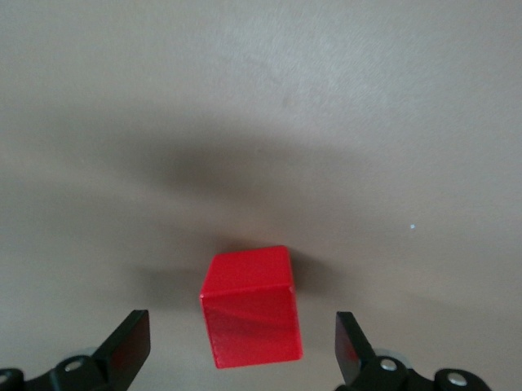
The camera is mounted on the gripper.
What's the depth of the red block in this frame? 6.2in
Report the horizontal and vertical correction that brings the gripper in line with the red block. Right: 0.1in, up: 0.6in
